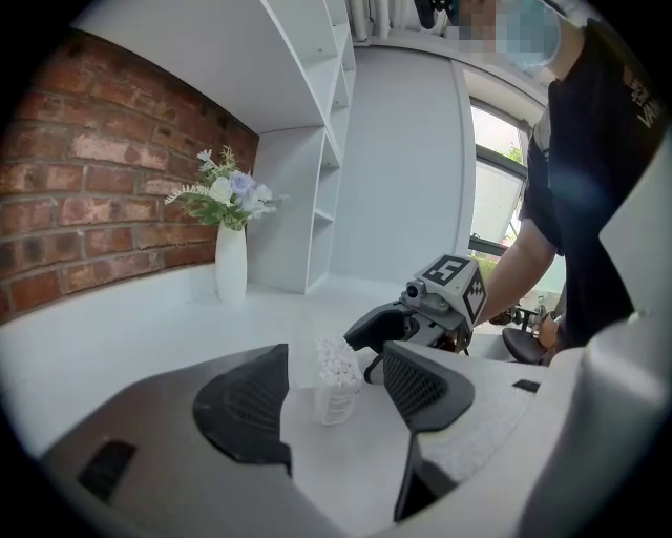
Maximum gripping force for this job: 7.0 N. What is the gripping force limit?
7.0 N
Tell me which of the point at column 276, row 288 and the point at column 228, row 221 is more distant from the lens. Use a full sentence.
In terms of distance to the camera, between the point at column 276, row 288 and the point at column 228, row 221 the larger belongs to the point at column 276, row 288.
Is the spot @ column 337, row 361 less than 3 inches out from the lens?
no
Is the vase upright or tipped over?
The vase is standing upright.
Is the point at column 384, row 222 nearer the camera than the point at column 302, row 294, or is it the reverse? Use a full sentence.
Of the two, the point at column 384, row 222 and the point at column 302, row 294, the one nearest the camera is the point at column 302, row 294.
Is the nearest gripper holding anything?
No, its jaws are open around a small clear container, with no clear grip on it.
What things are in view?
There is a brick wall, a white vase of flowers, white shelves, a clear container of small white items, two grippers, a person in a dark shirt, a window and a black chair.
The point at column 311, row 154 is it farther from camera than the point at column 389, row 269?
no
